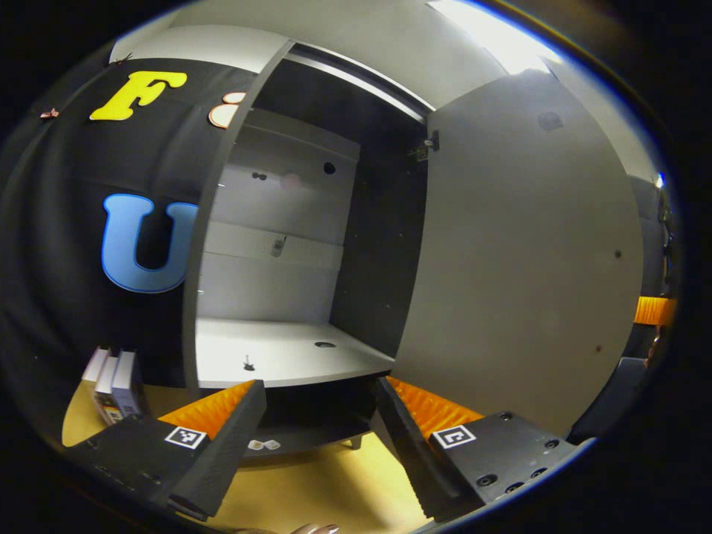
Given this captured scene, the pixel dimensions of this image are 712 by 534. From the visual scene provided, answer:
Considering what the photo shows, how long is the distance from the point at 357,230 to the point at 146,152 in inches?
26.91

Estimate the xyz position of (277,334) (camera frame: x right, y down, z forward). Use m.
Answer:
(-0.166, 0.167, 0.470)

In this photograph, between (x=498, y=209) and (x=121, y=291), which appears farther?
(x=121, y=291)

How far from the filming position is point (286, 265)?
1.862 feet

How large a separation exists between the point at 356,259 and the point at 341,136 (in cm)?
42.5

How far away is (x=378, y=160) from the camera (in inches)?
22.61

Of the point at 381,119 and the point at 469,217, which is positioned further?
the point at 381,119

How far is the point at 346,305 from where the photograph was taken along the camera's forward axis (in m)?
0.607

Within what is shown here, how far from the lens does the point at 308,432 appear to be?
37.3cm

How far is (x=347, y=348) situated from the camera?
1.561ft

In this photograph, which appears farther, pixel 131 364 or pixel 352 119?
pixel 352 119

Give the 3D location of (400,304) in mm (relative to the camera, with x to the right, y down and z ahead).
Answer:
(90, 83, 456)

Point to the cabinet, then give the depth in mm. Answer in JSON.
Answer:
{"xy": [291, 244], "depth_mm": 568}

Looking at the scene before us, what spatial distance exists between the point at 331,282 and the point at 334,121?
1.657 feet

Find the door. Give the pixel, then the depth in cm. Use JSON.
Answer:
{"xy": [515, 259], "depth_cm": 27.8}

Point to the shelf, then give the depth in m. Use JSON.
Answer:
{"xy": [285, 356], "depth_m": 0.370}

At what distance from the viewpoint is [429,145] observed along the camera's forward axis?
0.417 metres

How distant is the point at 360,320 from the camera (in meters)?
0.554

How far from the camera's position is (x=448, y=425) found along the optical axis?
84 mm

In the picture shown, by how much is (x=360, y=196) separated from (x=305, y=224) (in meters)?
0.176
